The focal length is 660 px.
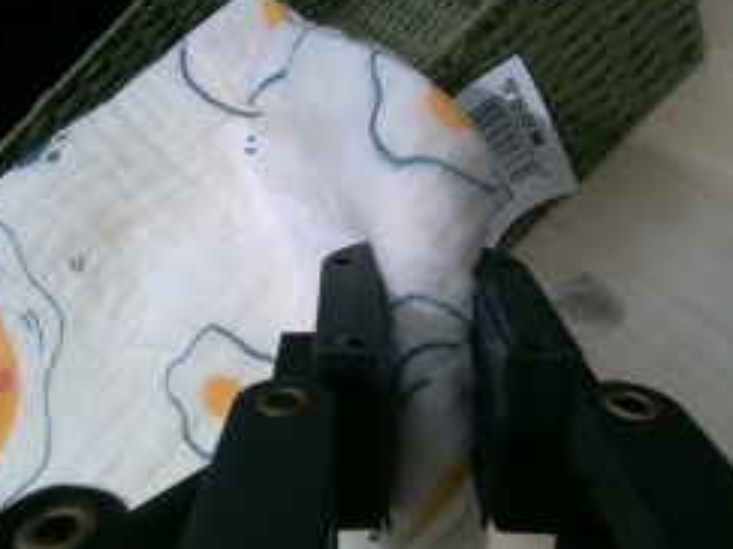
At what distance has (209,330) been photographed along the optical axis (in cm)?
13.1

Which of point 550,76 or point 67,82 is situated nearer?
point 550,76

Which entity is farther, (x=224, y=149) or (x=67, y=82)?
(x=67, y=82)

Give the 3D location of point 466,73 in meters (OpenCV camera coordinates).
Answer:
(0.040, -0.080, 0.259)

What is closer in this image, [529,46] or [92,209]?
[92,209]

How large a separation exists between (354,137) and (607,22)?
214 millimetres

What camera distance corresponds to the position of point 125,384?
138mm

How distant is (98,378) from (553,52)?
0.23 metres

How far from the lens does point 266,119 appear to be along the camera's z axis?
15.1 centimetres

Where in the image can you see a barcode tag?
[523,125]

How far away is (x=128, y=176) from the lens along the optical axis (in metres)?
0.16

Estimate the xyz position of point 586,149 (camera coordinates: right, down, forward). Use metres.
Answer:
(0.108, -0.062, 0.323)

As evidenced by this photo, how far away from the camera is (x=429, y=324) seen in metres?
0.09

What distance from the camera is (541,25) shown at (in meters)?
0.27

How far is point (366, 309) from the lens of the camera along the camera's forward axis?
0.09 meters

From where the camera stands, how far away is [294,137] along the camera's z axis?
0.461ft

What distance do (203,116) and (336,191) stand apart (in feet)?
0.19

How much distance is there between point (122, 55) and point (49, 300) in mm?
321
